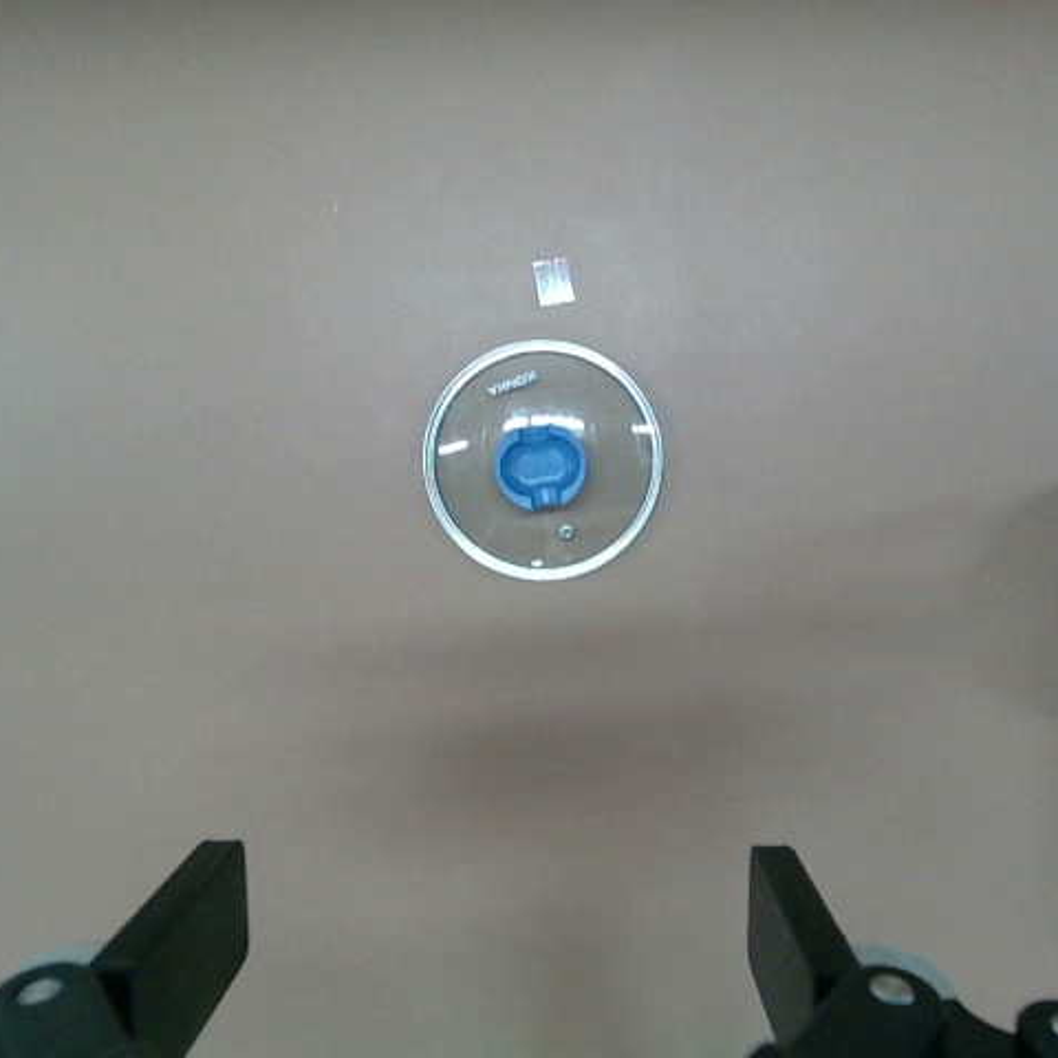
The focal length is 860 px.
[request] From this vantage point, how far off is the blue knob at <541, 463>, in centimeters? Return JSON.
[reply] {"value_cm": 58.3}
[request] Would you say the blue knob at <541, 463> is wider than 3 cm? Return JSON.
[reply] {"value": true}
